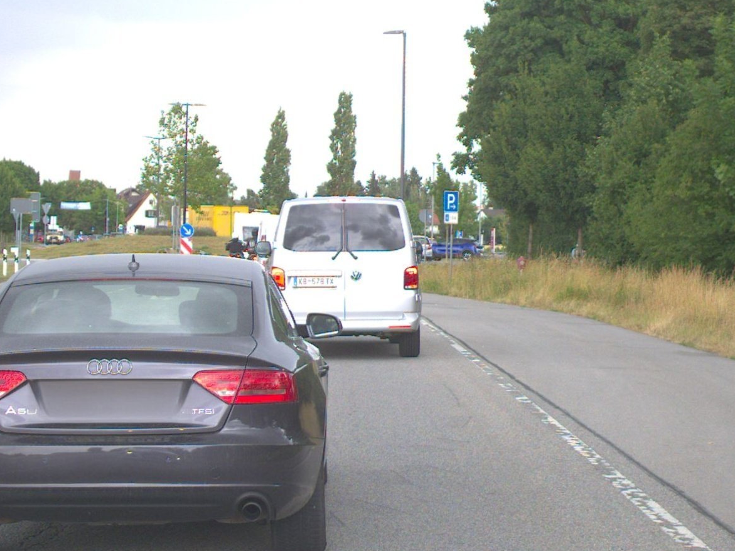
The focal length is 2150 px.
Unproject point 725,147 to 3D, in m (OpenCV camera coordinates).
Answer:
(8.19, -2.92, 49.23)

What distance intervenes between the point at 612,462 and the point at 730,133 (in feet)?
118

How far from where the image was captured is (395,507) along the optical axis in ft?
39.2

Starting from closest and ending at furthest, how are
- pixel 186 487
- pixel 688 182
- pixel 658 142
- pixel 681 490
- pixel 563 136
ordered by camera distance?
pixel 186 487
pixel 681 490
pixel 688 182
pixel 658 142
pixel 563 136

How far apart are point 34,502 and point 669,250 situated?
44.0 metres

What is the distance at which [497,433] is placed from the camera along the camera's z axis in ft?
53.4

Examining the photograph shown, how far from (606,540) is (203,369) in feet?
9.04

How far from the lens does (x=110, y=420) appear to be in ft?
29.3

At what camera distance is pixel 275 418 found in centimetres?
896

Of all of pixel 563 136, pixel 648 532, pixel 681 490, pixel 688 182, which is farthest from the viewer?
pixel 563 136

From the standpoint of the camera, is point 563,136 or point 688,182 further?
point 563,136

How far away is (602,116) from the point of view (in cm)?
6844

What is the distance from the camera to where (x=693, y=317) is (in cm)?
3731

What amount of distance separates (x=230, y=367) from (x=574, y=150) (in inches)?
2356

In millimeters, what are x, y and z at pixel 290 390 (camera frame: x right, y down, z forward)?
(-325, 482, 9068)

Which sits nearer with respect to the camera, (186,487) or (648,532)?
(186,487)

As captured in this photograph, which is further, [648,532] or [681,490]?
[681,490]

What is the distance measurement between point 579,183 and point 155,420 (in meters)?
59.5

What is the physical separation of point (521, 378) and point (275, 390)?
1357cm

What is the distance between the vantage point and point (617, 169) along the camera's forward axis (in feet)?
203

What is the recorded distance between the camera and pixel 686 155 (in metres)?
59.1

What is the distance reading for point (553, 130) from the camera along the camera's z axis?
244 feet

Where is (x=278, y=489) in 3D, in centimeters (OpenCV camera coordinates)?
(-37, 89, 901)
